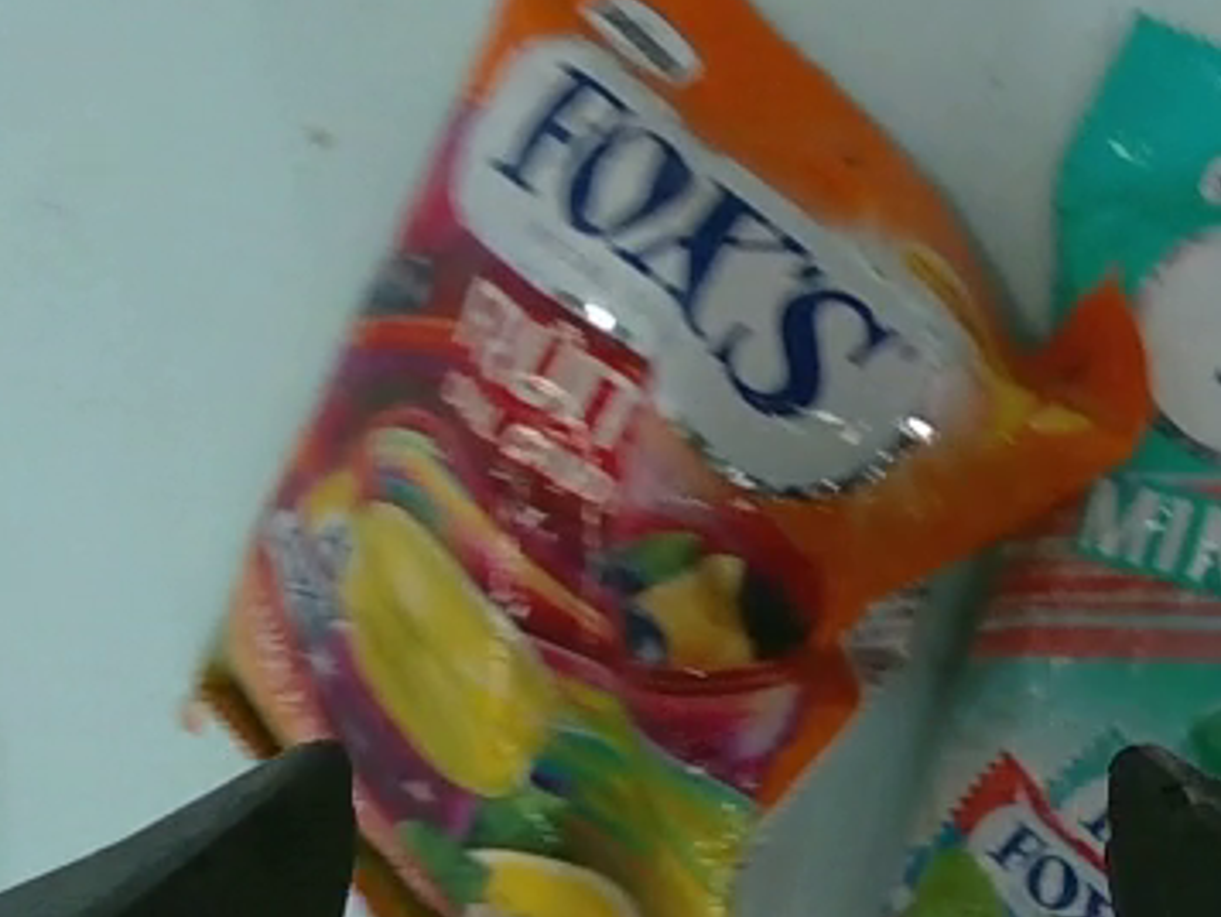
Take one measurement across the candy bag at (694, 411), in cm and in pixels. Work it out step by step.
Real size ≈ 14.6 cm
Edge pixels: (372, 906), (876, 132)
Apparent size = √((876 - 372)² + (906 - 132)²) = 924 px
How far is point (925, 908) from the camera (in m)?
0.186
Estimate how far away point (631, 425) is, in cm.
17.7
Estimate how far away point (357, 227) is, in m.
0.245
